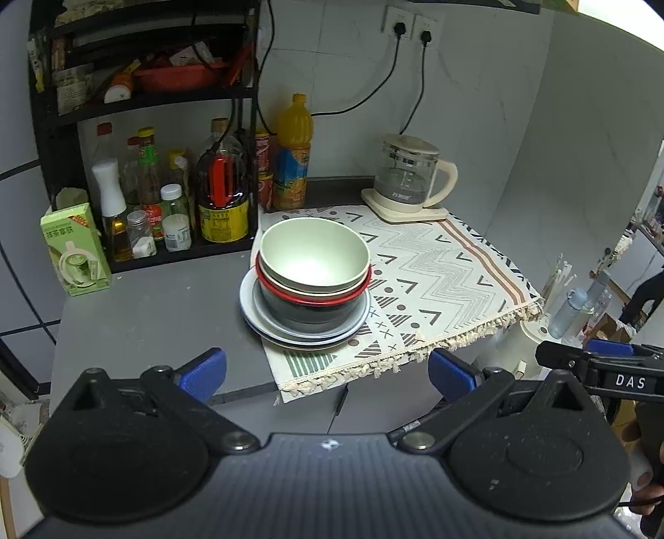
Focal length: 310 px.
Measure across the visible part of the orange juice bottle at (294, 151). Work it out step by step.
Actual span ≈ 6.8 cm
Opposite edges: (278, 150), (309, 152)
Apparent span = √((309 − 278)² + (152 − 150)²) = 31 px
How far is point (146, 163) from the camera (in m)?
0.46
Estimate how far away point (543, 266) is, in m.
1.08
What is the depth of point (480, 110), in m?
0.85
